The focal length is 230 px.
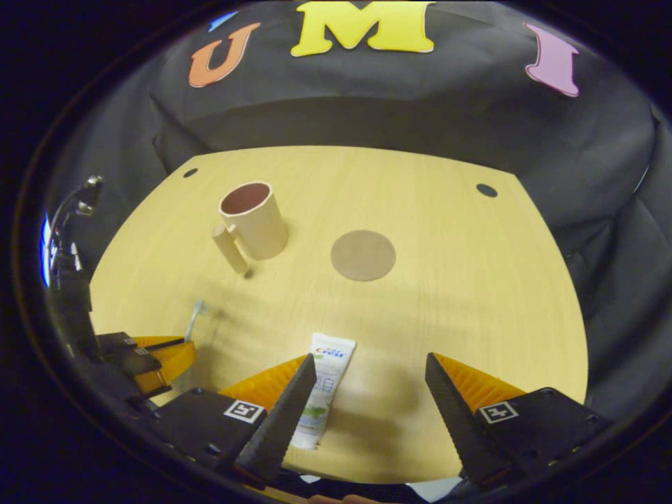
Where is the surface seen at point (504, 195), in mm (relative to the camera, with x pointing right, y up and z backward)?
(378, 154, -392)

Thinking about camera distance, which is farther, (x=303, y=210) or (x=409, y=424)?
(x=303, y=210)

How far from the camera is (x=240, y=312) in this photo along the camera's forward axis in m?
0.28

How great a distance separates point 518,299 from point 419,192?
0.29 meters

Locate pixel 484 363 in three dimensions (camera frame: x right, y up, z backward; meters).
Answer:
(0.171, -0.154, -0.193)

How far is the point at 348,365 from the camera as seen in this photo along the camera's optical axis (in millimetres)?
222

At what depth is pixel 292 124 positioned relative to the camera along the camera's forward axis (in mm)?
517

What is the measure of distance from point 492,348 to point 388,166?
0.47 meters

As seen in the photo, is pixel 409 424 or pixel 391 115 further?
pixel 391 115

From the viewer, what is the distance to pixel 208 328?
26.2cm

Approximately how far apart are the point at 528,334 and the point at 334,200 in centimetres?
41.1

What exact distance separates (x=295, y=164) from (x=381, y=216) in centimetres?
29.4

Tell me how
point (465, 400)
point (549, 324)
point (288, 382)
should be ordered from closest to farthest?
point (465, 400) < point (288, 382) < point (549, 324)

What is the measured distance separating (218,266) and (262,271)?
0.09 metres

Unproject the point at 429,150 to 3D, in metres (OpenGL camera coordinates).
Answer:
(0.233, 0.307, -0.496)

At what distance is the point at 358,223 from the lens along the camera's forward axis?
0.36m

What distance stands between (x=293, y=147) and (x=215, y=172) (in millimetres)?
242

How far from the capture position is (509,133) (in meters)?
0.35

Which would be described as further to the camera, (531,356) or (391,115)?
(391,115)

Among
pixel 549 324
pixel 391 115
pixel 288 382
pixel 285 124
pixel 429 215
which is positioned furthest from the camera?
pixel 285 124

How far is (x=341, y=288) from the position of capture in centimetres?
28.8

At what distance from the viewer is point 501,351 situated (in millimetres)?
197

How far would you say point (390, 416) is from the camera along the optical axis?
17.2 cm
